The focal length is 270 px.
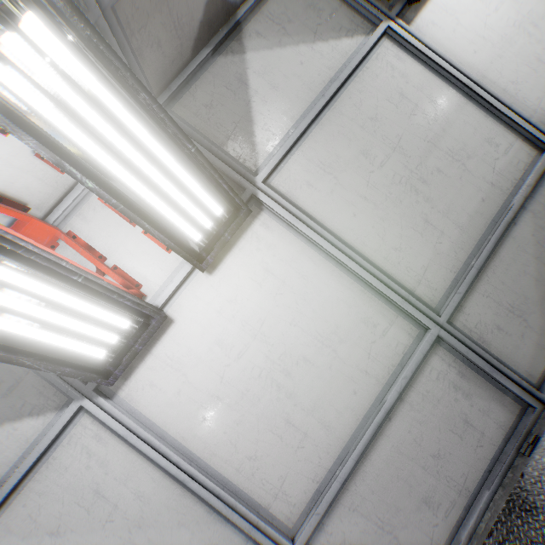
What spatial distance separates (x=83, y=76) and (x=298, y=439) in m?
2.57

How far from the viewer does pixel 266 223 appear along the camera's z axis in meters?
2.23

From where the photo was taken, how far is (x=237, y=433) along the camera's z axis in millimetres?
2047

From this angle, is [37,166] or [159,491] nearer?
[37,166]

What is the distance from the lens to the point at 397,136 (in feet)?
7.87

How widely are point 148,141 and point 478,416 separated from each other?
3.09 meters

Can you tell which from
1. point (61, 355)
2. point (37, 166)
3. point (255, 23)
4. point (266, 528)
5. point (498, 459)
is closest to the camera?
point (61, 355)

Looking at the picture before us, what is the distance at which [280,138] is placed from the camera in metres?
2.32

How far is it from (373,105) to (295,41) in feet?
2.95

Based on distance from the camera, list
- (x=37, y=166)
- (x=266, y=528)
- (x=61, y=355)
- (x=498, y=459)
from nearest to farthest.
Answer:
1. (x=61, y=355)
2. (x=37, y=166)
3. (x=266, y=528)
4. (x=498, y=459)

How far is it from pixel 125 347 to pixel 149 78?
2.03m

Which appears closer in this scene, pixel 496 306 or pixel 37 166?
pixel 37 166

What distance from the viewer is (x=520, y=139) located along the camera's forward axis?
8.16 feet

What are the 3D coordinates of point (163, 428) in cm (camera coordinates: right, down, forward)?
(-80, 115, 201)

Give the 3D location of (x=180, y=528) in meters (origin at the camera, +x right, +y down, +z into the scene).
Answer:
(-0.66, 1.83, 1.95)

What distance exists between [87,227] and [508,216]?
348cm

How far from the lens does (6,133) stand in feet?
4.81

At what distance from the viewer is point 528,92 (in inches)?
100

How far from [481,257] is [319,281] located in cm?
138

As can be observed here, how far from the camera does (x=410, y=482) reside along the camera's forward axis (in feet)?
6.89

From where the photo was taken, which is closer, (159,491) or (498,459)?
(159,491)

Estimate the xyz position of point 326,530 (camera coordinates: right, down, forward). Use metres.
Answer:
(0.40, 1.92, 2.02)

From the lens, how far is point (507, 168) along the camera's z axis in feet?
8.02
